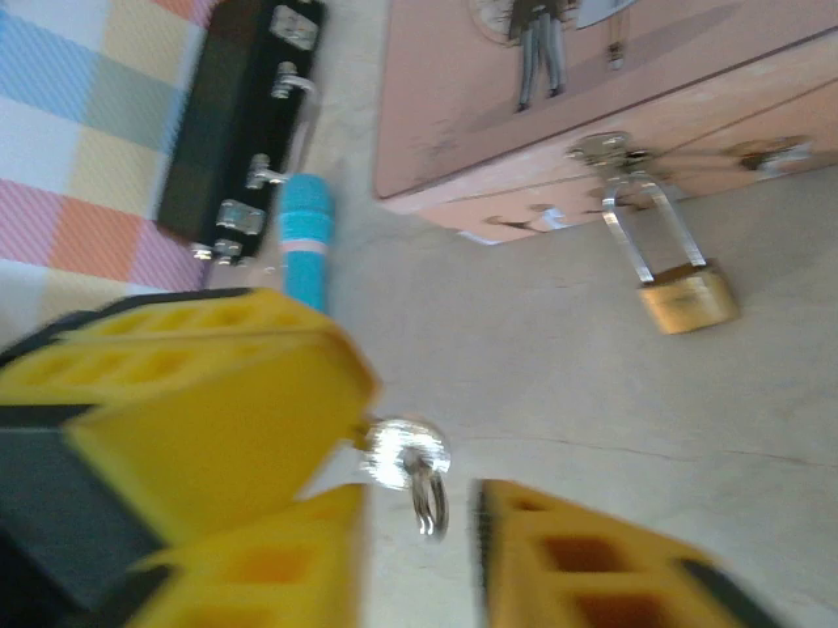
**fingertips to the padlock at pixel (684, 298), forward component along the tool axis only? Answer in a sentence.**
For the fingertips to be even with the padlock at pixel (684, 298), the arm must advance 0.122 m.

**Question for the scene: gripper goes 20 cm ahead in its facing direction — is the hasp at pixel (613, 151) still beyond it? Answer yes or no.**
no

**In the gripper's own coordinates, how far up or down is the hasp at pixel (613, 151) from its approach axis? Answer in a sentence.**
The gripper's vertical error to the hasp at pixel (613, 151), expressed in its own frame, is 0.044 m up.

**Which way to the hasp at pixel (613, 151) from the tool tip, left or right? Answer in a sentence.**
Aligning the TCP with the hasp at pixel (613, 151) requires a shift to the right.

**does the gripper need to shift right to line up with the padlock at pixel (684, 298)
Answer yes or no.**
yes

